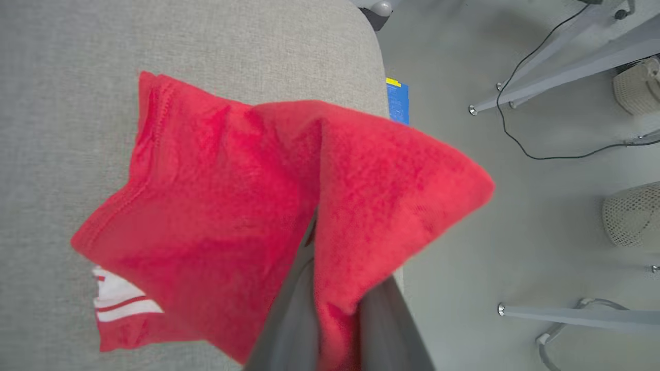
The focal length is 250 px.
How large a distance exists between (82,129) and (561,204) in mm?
1573

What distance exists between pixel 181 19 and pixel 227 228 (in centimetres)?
19.8

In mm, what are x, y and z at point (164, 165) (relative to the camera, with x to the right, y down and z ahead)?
(-113, -13, 174)

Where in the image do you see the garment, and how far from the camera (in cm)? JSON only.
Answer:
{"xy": [231, 206], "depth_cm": 16.8}

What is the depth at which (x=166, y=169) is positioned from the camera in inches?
6.83

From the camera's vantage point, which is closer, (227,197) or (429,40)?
(227,197)

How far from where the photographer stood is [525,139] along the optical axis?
1128mm

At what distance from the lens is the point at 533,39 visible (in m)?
1.309

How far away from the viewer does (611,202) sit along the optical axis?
1.238 metres

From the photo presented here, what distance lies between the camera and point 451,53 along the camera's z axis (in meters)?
1.105

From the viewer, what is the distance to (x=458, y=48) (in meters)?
1.122

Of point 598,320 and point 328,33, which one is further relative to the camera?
point 598,320

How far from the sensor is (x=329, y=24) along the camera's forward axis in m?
0.292

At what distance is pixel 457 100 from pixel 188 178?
1.155 m

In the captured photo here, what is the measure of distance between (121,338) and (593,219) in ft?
5.774

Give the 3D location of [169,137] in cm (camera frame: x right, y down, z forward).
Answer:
(-11.3, -3.3, 17.8)

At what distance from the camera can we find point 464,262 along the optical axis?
89.7 centimetres

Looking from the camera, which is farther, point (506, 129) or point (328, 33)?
point (506, 129)
